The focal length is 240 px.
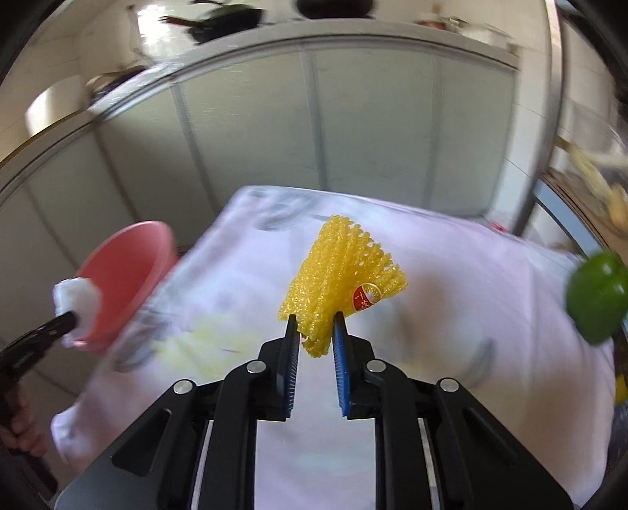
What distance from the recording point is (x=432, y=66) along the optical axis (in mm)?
487

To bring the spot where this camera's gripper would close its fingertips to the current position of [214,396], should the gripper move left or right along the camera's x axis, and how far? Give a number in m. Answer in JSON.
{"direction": "left", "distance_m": 0.034}

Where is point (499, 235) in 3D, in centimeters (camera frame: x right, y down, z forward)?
(19.4, -2.5, 19.9)

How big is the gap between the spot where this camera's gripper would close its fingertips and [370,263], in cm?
4.6

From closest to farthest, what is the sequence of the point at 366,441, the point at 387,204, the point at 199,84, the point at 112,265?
the point at 366,441
the point at 387,204
the point at 112,265
the point at 199,84

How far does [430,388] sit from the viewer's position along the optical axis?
0.07m

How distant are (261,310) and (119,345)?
0.501ft

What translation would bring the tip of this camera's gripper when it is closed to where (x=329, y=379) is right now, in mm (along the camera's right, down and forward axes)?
(9, 47, 22)

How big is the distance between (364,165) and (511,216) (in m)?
0.59

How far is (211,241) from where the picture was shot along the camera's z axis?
254 millimetres

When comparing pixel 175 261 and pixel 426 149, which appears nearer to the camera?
pixel 175 261

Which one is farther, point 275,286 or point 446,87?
point 446,87

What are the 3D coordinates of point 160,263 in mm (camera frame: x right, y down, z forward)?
(-173, 5, 230)

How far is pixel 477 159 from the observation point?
71.3 centimetres

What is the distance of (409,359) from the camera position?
153 millimetres

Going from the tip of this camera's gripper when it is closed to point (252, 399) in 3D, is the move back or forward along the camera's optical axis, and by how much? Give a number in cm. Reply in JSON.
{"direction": "back", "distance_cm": 6.6}

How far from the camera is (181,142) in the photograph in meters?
0.62

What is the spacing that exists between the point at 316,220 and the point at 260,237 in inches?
2.55

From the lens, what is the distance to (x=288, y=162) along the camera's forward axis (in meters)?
0.72

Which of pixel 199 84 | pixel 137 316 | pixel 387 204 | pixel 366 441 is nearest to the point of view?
pixel 366 441

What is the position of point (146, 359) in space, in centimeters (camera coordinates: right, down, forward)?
(-15.2, 9.1, 16.5)

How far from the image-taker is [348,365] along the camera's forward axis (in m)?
0.08

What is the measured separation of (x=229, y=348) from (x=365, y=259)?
126 mm

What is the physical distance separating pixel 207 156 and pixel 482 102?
95.3cm

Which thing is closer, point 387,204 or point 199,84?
point 387,204

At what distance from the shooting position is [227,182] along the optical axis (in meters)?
0.75

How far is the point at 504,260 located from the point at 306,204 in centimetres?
22.8
